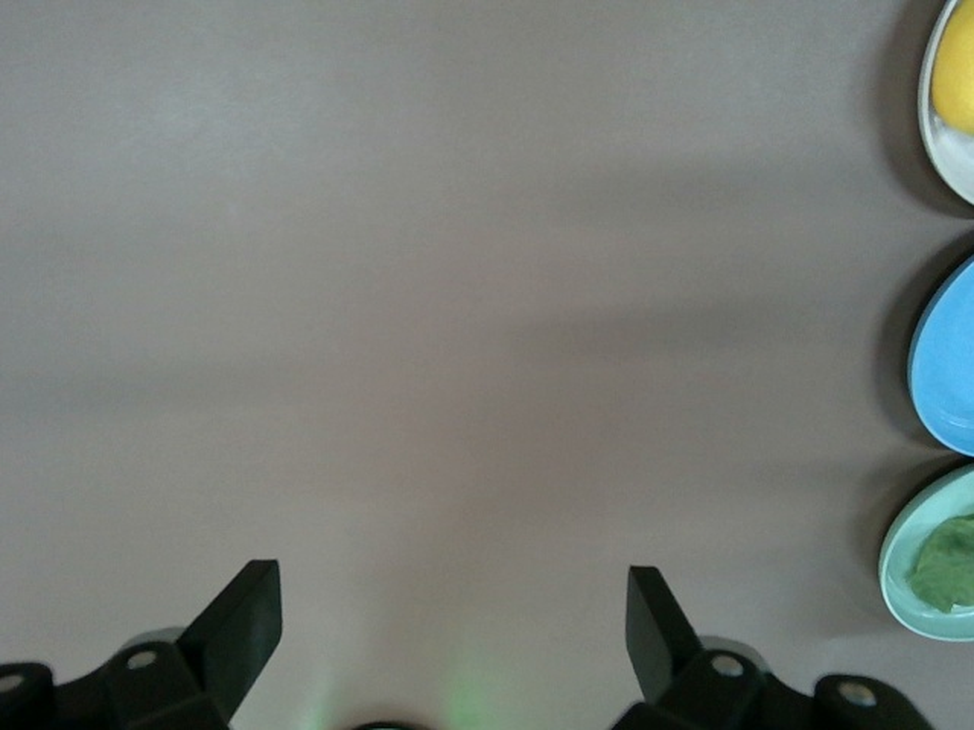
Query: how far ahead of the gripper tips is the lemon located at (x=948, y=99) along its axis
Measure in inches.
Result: 8.5 in
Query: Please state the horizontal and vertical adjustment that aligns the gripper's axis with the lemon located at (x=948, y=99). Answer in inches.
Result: right: 11.5 in / up: 8.3 in
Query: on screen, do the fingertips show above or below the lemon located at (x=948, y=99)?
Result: below
